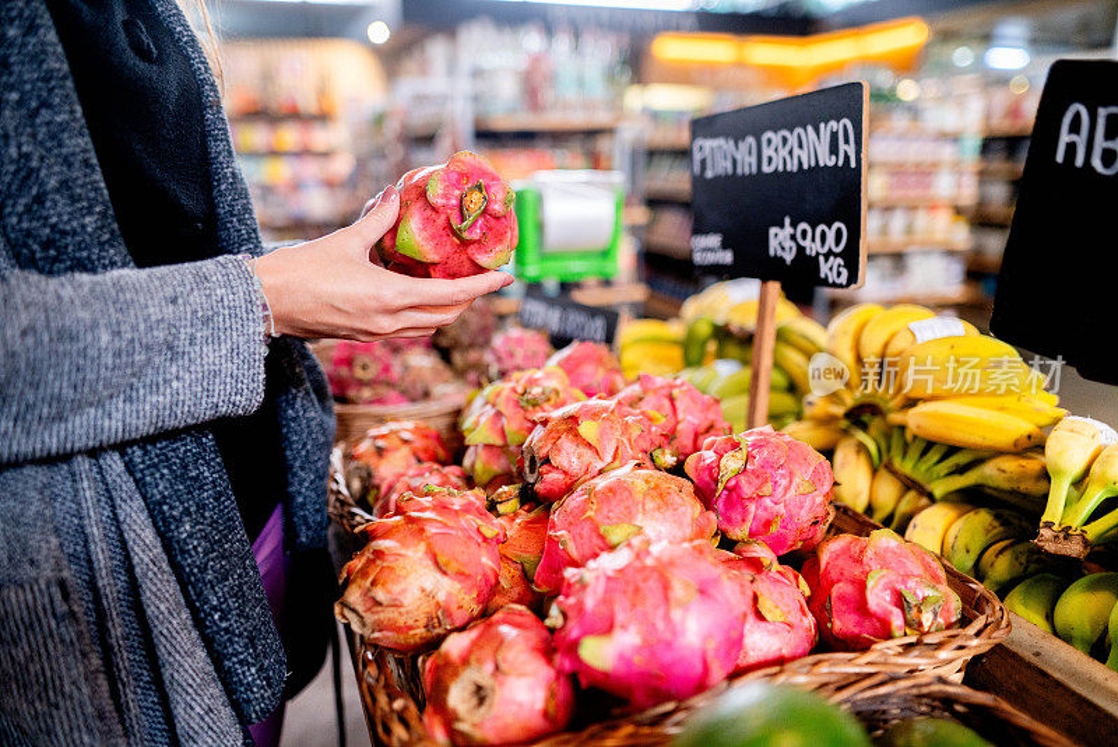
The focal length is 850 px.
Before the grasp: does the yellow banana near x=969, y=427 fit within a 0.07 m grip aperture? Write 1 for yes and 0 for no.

1

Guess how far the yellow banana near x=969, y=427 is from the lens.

around 0.695 m

